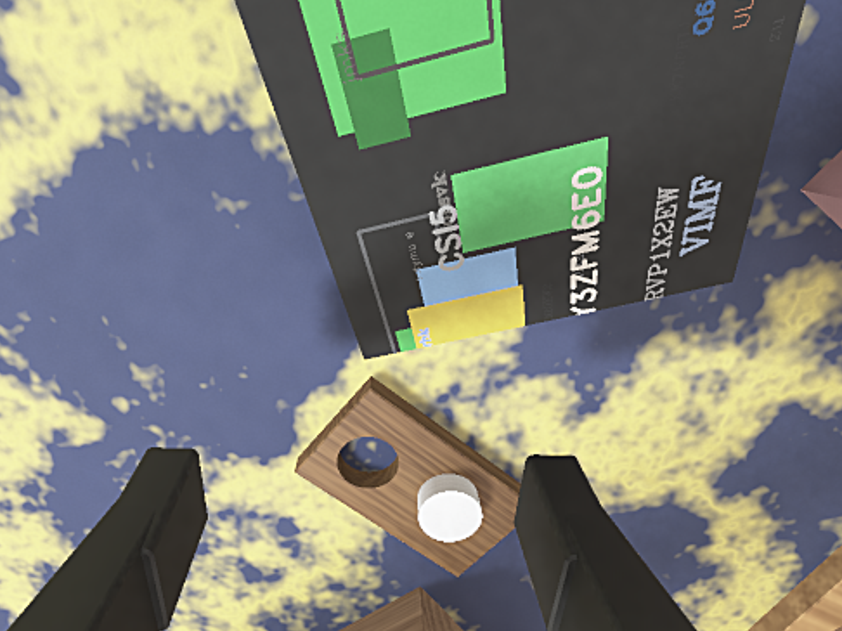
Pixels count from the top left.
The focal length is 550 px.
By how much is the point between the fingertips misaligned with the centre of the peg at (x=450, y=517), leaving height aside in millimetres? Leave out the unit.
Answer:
48
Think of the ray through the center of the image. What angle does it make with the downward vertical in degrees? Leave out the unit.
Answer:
21
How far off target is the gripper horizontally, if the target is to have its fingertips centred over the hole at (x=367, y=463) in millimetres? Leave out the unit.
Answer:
29
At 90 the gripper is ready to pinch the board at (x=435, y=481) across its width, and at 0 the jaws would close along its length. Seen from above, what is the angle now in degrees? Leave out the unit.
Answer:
37
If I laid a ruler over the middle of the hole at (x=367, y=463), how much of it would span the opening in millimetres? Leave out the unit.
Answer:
19
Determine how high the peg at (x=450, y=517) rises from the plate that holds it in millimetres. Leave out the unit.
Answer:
8
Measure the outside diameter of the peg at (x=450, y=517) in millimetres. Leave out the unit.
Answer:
19
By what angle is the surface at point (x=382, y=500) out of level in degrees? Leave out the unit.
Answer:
0
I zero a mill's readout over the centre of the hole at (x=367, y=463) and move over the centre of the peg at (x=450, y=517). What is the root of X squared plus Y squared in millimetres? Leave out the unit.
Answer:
28
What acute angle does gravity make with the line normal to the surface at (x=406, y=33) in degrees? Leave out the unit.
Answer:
20
